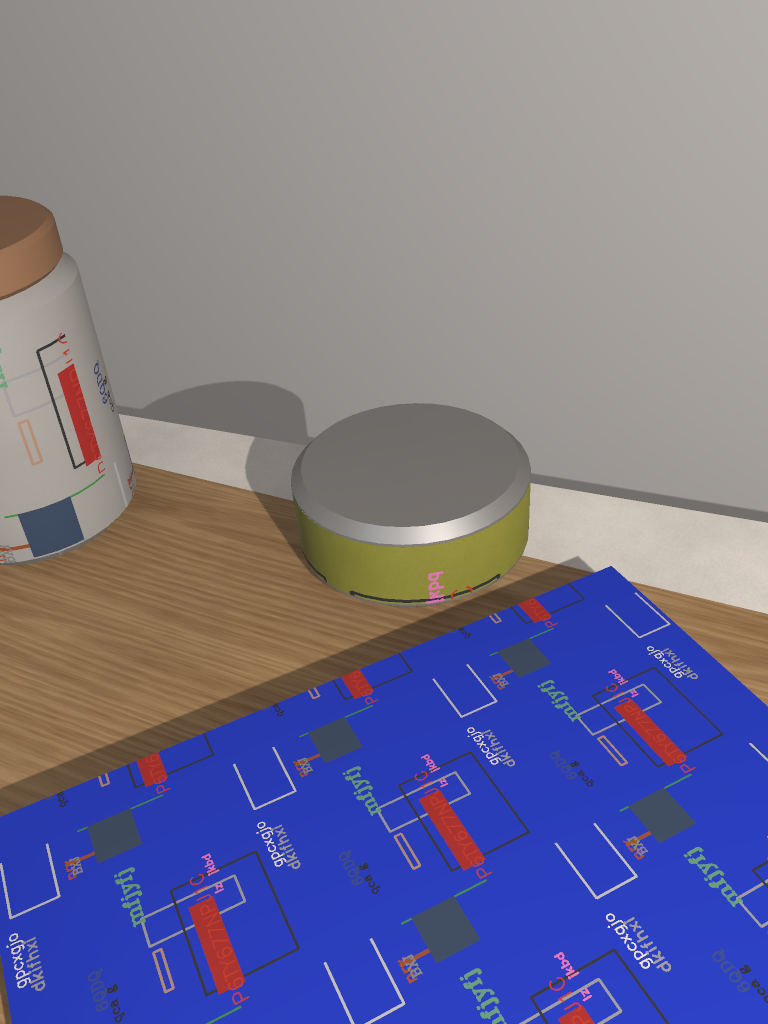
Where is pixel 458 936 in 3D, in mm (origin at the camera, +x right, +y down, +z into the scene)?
(17, 97, 214)

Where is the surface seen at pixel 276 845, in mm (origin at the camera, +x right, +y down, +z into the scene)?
(-27, 84, 236)

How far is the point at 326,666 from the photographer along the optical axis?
0.300 metres

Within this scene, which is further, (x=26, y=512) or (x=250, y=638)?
(x=26, y=512)

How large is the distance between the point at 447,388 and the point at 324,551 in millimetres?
391

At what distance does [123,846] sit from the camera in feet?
0.781

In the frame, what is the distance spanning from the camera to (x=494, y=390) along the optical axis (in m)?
0.672

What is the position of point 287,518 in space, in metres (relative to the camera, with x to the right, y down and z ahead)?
(-0.038, 0.003, 0.364)

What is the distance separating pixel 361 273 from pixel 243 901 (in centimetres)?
50.5

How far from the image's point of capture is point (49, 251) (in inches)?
12.13

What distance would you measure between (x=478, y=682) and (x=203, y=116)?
49.9 cm

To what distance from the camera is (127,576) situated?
1.124ft

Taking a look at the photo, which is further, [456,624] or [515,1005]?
[456,624]

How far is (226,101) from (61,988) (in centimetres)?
55.7

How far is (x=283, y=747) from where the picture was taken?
26.0cm

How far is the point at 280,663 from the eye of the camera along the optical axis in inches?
11.91

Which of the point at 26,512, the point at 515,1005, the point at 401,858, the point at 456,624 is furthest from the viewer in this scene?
the point at 26,512

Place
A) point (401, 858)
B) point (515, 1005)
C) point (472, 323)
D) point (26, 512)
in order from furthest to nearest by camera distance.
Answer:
point (472, 323), point (26, 512), point (401, 858), point (515, 1005)

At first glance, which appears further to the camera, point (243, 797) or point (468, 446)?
point (468, 446)

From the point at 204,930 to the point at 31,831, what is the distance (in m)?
0.058

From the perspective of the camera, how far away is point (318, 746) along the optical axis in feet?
0.851

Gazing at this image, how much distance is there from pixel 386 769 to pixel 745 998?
99 mm

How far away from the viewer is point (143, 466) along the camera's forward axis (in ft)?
1.313
